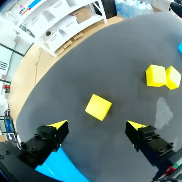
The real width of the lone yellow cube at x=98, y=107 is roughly 32 mm.
